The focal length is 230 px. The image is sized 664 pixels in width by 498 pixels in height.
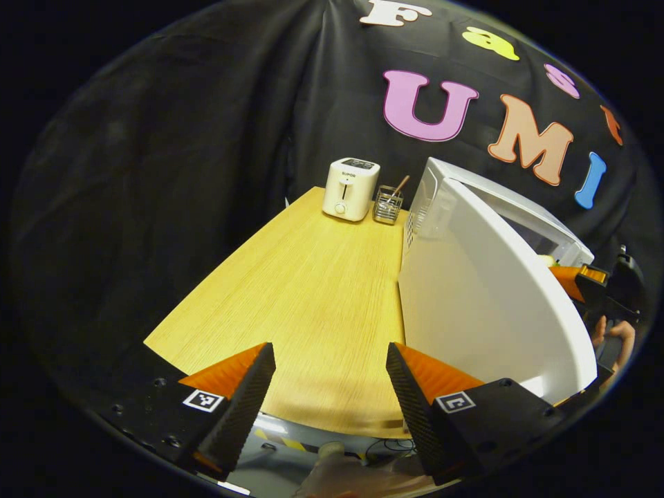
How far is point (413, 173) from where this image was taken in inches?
28.81

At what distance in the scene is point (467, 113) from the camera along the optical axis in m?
0.50

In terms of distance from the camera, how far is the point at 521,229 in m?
0.27

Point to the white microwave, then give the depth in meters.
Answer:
[444, 200], 0.289 meters

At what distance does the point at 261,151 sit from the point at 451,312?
72.5cm

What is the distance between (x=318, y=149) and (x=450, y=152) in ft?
1.60

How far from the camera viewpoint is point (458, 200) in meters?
0.24

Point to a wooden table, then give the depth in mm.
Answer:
(306, 291), 379 mm

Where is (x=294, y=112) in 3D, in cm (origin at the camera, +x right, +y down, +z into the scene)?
(-13.8, -58.1, 67.3)

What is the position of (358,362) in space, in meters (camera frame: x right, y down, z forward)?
(0.038, 0.183, 0.276)

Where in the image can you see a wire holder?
(387, 204)

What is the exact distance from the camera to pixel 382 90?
1.901ft

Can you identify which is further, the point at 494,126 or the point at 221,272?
the point at 494,126

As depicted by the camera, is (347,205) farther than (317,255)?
Yes

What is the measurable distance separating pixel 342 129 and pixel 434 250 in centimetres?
66.1

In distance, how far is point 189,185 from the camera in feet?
1.32

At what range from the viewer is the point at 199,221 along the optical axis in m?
0.47

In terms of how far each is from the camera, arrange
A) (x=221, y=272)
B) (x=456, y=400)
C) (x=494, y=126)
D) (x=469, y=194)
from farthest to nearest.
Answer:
(x=494, y=126), (x=221, y=272), (x=469, y=194), (x=456, y=400)

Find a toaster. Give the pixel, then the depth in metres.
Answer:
(351, 189), 0.570 metres

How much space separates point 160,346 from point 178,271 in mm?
278

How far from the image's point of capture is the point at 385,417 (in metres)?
0.20
